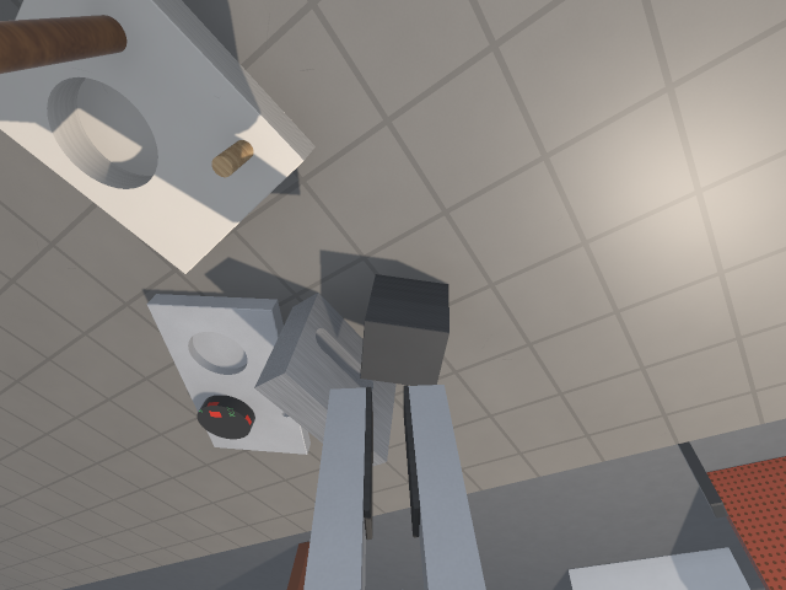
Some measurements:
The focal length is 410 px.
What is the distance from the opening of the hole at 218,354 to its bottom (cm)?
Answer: 0.6
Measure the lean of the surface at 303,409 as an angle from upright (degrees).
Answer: 90
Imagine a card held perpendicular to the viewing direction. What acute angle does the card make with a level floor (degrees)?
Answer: 37
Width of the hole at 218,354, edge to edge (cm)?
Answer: 3.9
